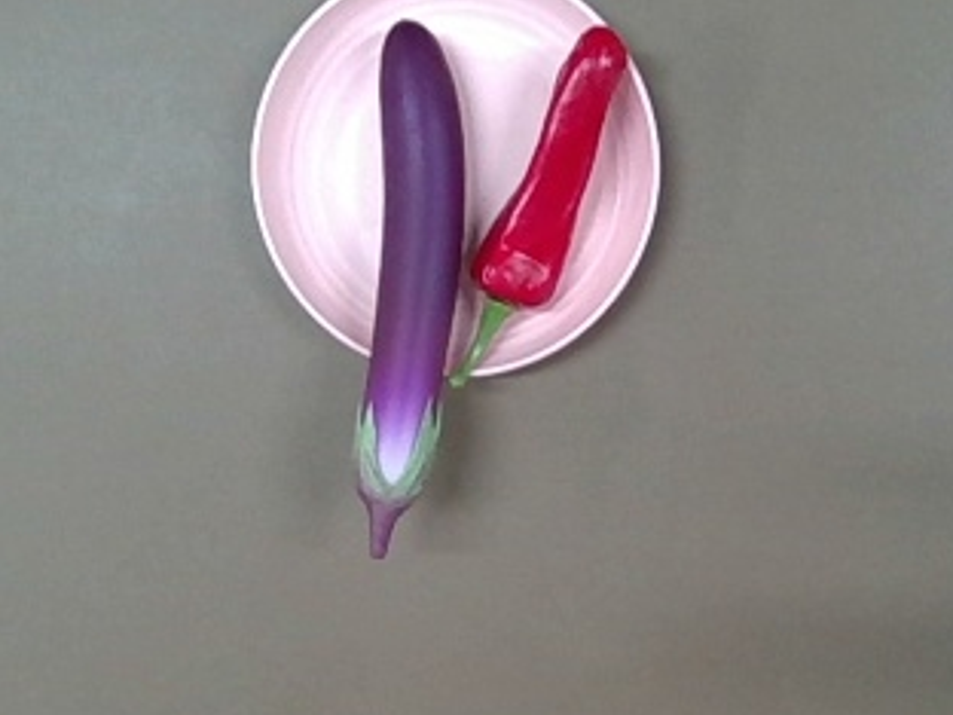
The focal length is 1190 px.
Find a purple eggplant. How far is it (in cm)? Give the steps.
Position in the image: (398, 423)
Edges: (398, 519), (430, 31)
Apparent span = sqrt((430 - 398)^2 + (519 - 31)^2) = 489 px
Actual span ≈ 22.9 cm
Depth = focal length * actual span / apparent span = 1190 * 22.9 / 489 = 55.7 cm
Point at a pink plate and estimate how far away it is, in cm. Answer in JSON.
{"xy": [508, 25], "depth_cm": 57.2}
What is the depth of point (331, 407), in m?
0.617
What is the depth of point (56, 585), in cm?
63.9
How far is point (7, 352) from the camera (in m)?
0.618
